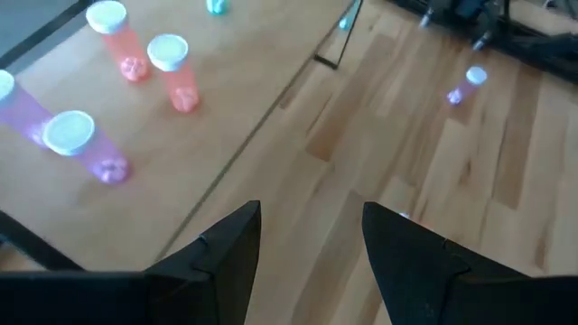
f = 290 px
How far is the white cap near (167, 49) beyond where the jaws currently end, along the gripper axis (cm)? 11.5
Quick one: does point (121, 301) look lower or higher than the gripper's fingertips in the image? lower
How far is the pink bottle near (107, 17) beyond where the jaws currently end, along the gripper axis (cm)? 13.0
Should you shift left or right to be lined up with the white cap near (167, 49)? left
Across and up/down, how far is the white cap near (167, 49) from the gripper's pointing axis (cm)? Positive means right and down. -9.4, -6.2
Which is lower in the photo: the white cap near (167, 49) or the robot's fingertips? the robot's fingertips
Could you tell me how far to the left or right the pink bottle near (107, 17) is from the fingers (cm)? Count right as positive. -14.0
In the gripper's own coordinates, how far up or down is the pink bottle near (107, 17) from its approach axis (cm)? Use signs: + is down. -8.3
